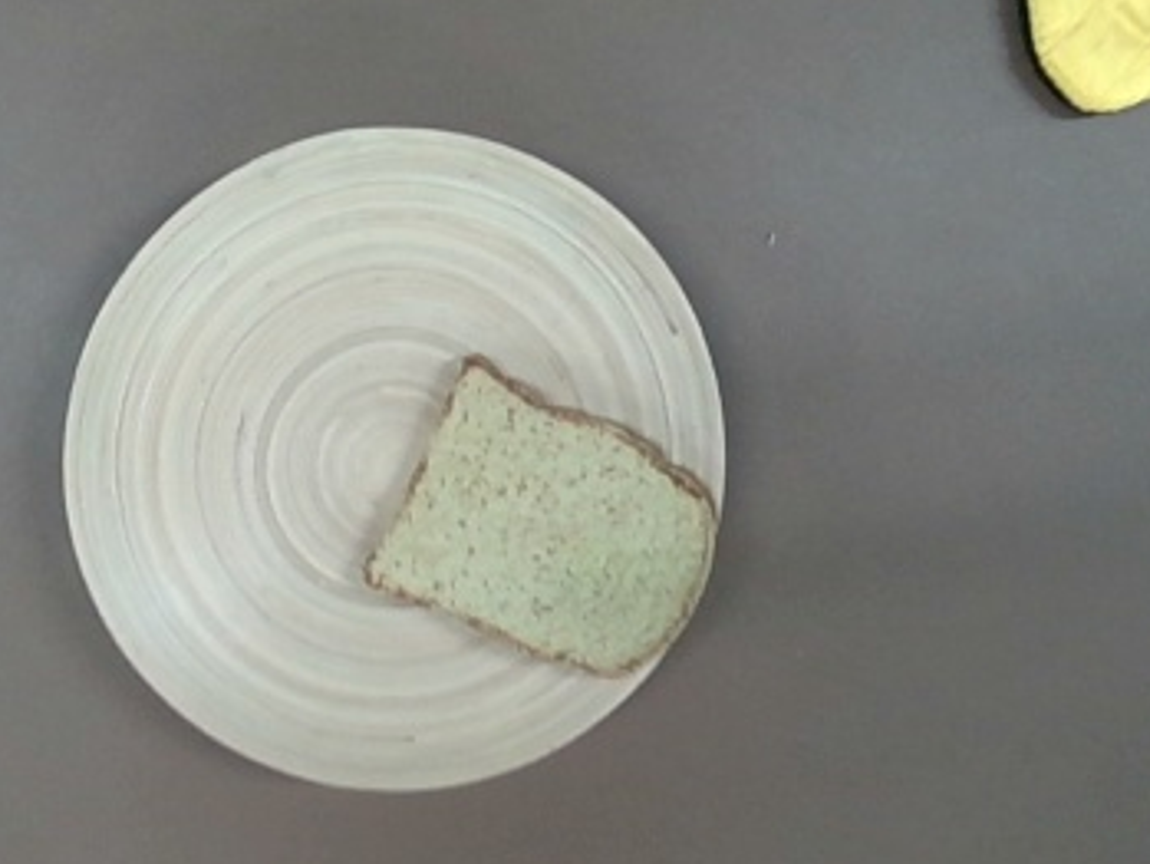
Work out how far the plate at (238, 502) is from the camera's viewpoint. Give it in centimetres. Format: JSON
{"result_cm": 60.9}
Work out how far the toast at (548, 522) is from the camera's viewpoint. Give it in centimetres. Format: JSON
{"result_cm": 59.5}
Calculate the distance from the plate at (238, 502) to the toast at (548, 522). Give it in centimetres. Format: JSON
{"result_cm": 14.7}
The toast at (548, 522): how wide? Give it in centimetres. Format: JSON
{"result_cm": 14.4}
